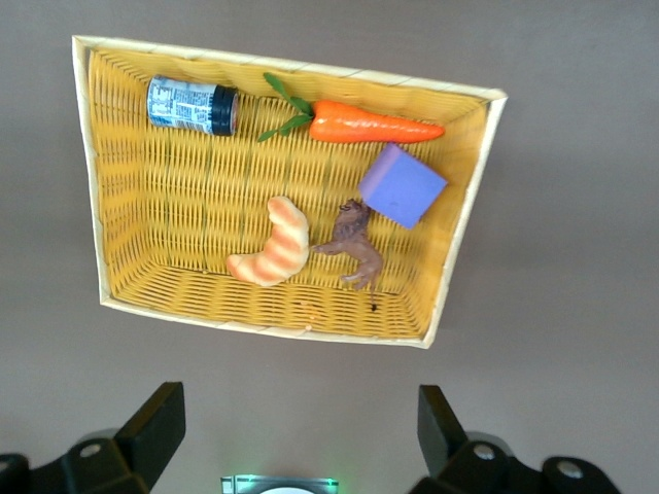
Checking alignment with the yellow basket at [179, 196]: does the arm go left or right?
left
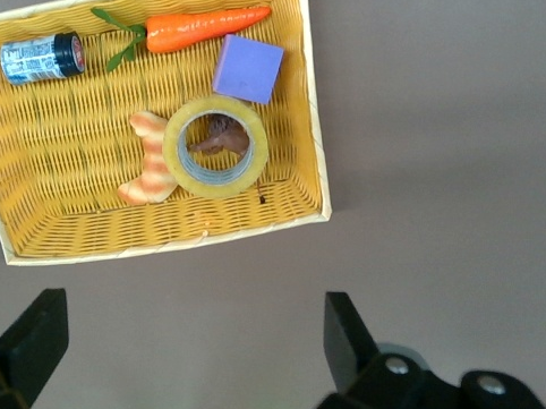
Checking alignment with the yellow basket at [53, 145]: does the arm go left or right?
left
